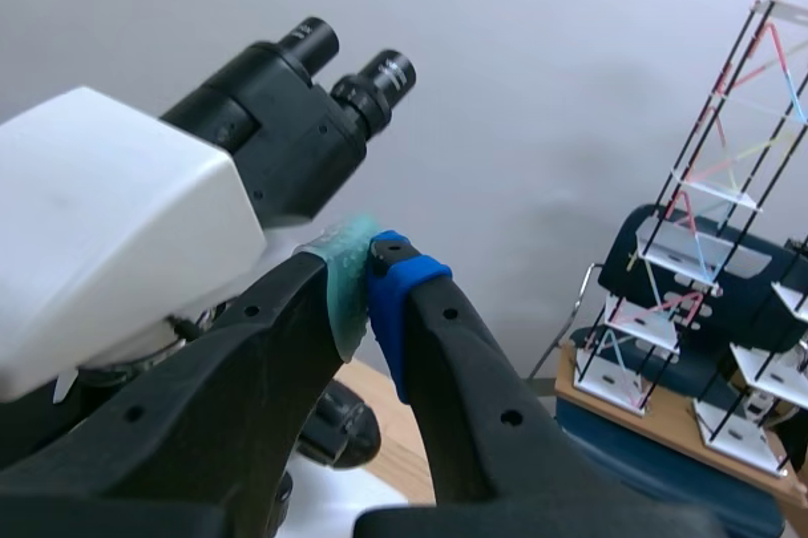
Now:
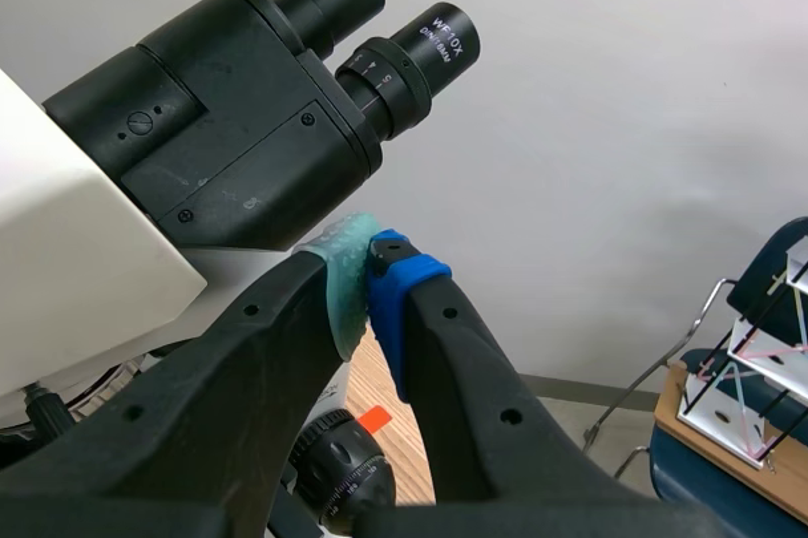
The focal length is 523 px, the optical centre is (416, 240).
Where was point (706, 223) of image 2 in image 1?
[571, 219]
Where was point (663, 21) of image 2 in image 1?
[515, 52]
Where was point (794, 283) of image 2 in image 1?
[644, 256]
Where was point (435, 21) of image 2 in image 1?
[386, 61]
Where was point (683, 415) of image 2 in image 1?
[578, 383]
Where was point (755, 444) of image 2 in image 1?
[636, 396]
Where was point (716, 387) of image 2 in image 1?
[600, 354]
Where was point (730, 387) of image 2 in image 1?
[611, 354]
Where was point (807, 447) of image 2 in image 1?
[673, 391]
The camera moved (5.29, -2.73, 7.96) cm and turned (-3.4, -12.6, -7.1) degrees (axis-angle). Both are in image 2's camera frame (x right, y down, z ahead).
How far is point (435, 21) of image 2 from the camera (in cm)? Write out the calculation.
Match in image 1: (386, 61)
Lens distortion: small
Corrected for the turn = (386, 61) rotated by (3.4, 12.6, 7.1) degrees = (528, 27)
Shift in x = 528 - 435 = 93 px
Pixels from centre = 528 - 416 = 112 px
Depth = (focal length * move right - pixels from centre * move ahead) / shift = (523 * 5.29 - 112 * 7.96) / 93 = (2766.67 - 891.52) / 93 = 1875.15 / 93 = 20.2 cm
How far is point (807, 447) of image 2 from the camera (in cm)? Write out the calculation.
Match in image 1: (673, 391)
Lens distortion: small
Corrected for the turn = (673, 391) rotated by (3.4, 12.6, 7.1) degrees = (806, 419)
Shift in y = 419 - 447 = -28 px
Pixels from centre = 419 - 240 = 179 px
Depth = (focal length * move down - pixels from centre * move ahead) / shift = (523 * (-2.73) - 179 * 7.96) / (-28) = (-1427.79 - 1424.84) / (-28) = -2852.63 / (-28) = 101.9 cm
